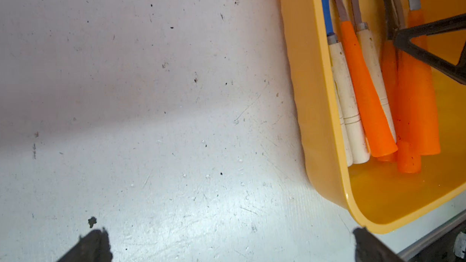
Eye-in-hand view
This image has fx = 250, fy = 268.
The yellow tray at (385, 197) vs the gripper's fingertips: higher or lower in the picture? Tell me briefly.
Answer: The yellow tray at (385, 197) is higher in the picture.
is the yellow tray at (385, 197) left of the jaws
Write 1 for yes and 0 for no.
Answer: 0
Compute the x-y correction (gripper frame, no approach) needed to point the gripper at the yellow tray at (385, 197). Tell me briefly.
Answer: Move 0.165 m right and 0.113 m down.
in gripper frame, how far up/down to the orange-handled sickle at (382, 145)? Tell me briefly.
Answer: It's 0.072 m down in the gripper's frame.
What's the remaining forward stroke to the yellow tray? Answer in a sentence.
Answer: The yellow tray lies ahead of the gripper tips, along the gripper axis, by 0.130 m.
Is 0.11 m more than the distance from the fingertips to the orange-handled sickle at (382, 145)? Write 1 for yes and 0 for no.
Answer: 0
